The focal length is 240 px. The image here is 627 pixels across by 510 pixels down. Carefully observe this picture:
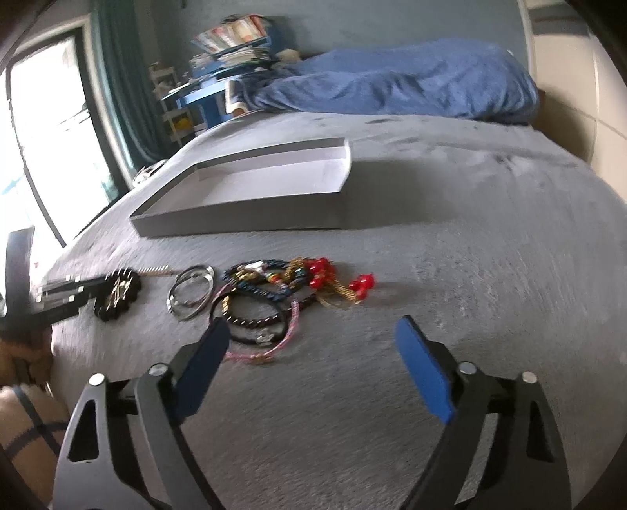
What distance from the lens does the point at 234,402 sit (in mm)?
113

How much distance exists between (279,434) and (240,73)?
165.3cm

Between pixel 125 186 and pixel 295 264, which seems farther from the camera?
pixel 125 186

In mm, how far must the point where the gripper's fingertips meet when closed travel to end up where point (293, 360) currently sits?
25

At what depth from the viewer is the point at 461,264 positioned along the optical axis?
0.16 m

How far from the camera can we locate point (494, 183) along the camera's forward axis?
244 millimetres

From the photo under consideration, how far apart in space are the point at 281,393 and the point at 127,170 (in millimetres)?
2263

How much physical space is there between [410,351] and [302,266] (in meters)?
0.10

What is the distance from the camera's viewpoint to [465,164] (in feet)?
0.98

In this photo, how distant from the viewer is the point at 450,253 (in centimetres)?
17.1

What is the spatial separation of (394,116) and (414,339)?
73.6 cm

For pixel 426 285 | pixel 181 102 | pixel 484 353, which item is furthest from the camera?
pixel 181 102

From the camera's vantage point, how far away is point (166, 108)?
1.60 m

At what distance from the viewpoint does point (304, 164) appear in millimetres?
357

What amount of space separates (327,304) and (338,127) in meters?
0.54

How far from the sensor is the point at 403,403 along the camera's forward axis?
99 millimetres

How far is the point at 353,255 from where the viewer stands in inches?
7.45

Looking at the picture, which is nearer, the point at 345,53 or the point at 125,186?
the point at 345,53

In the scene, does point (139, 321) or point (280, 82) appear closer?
point (139, 321)

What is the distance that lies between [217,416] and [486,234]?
25.0cm

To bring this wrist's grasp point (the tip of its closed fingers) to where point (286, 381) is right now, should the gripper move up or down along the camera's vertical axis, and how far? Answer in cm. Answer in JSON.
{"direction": "down", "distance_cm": 3.2}

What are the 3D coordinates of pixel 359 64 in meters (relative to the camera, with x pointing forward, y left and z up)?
(0.844, -0.227, 0.903)

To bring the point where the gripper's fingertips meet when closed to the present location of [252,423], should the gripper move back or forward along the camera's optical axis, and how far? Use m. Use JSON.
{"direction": "back", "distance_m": 0.027}

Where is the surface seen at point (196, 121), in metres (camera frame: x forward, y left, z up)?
(1.844, 1.078, 1.288)

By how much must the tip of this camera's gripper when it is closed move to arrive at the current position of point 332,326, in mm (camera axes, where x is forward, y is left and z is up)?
(14, -12, -6)

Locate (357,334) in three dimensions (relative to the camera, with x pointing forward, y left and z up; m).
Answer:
(0.136, -0.028, -0.046)

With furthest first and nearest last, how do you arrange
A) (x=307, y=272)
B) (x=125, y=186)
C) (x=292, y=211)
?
1. (x=125, y=186)
2. (x=292, y=211)
3. (x=307, y=272)
